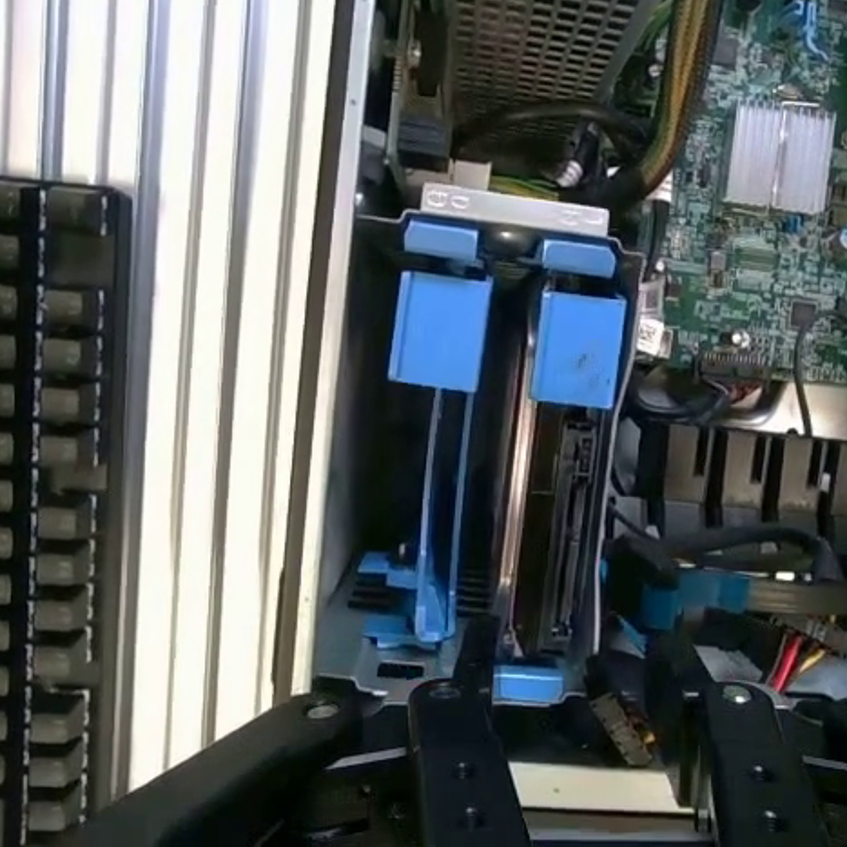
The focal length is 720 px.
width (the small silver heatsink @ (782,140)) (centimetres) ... 4.3
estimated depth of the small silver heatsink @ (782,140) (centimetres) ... 30.3
